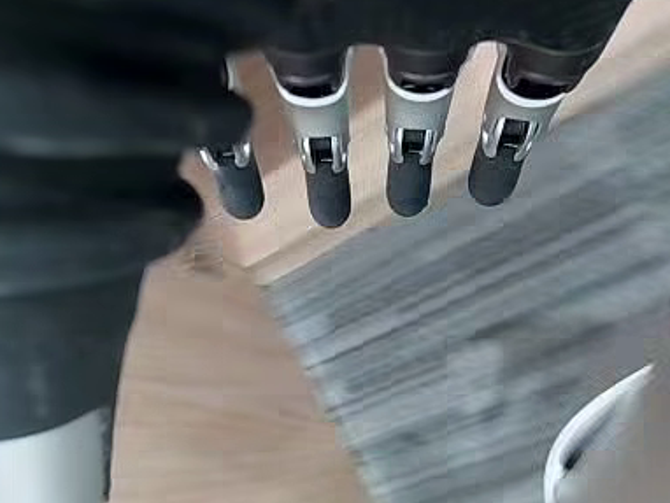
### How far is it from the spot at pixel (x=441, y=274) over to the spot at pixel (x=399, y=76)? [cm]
58

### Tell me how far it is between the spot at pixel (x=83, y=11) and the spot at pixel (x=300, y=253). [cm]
72

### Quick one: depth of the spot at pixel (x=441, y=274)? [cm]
70

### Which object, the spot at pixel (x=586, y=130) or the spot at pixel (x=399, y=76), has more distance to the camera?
spot at pixel (x=586, y=130)

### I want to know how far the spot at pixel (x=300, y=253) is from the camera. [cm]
76

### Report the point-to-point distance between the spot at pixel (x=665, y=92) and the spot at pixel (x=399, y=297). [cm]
36

